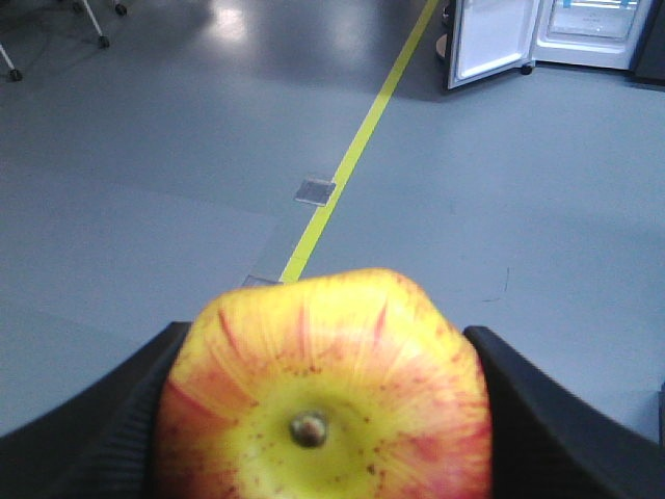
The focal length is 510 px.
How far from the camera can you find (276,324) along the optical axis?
0.097 meters

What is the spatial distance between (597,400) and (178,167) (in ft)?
5.030

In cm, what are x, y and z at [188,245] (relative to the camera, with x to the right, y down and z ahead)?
(-45.8, 4.4, 165.3)

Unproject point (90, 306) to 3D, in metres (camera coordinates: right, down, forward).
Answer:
(-0.710, 0.219, 1.528)

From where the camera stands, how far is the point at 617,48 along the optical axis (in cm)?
201.2

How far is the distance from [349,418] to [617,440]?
0.141ft

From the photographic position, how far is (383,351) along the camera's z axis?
9.4 centimetres

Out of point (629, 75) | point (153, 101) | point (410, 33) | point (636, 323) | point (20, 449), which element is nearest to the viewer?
point (20, 449)

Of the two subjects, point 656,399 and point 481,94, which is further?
point 481,94

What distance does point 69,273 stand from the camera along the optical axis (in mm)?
1621

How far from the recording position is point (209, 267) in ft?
5.191

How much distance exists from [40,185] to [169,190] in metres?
0.515

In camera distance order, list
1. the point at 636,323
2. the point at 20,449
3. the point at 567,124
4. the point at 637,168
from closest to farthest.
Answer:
the point at 20,449 → the point at 636,323 → the point at 637,168 → the point at 567,124

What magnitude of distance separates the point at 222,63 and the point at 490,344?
2.509 metres

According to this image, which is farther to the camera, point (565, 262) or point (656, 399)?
point (565, 262)

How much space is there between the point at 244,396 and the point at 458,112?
2.022 meters

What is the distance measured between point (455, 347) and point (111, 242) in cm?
176.3

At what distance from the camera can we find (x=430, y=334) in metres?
0.098

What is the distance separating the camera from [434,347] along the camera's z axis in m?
0.097

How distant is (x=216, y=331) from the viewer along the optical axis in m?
0.100

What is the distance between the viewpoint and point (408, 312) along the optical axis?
0.098 meters

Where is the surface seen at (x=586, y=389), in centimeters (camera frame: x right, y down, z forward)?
(60.5, 37.3, 122.3)

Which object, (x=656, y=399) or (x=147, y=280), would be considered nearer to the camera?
(x=656, y=399)
